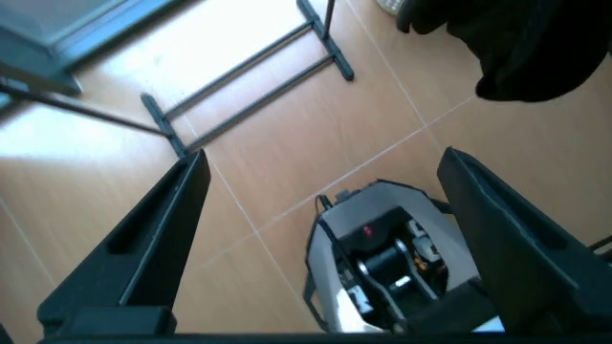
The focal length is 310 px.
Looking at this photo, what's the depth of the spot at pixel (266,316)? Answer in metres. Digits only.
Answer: 1.30
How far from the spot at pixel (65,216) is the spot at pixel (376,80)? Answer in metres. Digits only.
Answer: 1.39
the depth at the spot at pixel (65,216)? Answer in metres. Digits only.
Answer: 1.28
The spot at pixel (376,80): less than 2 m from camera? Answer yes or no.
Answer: Yes
